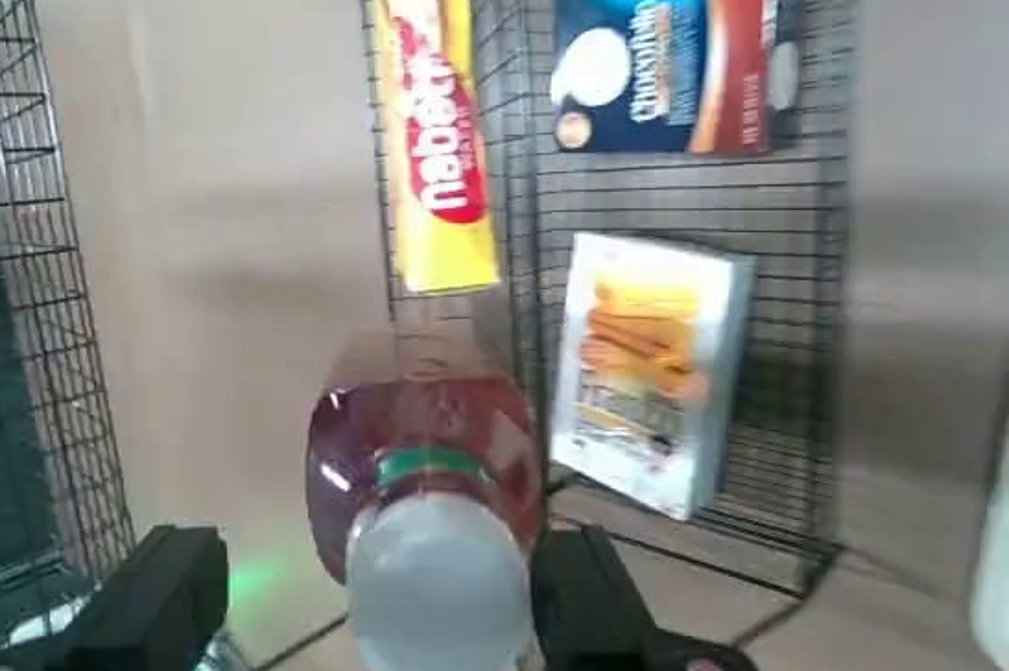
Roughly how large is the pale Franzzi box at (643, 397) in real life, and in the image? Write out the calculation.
Actual size ≈ 15.7 cm
Endpoints: (629, 495), (666, 243)
Apparent size = √((666 - 629)² + (495 - 243)²) = 255 px
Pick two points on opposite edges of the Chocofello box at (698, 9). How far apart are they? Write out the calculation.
Actual size ≈ 12.0 cm
Endpoints: (555, 8), (778, 11)
Apparent size = √((778 - 555)² + (11 - 8)²) = 223 px
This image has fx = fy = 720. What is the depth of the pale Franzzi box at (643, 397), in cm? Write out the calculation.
Depth = focal length · actual size / apparent size = 720 · 15.7 / 255 = 44.3 cm
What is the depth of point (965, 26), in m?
0.324
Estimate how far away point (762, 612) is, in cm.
44.7
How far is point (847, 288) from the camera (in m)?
0.380
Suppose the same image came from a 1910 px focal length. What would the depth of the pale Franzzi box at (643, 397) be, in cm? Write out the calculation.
Depth = focal length · actual size / apparent size = 1910 · 15.7 / 255 = 117.6 cm
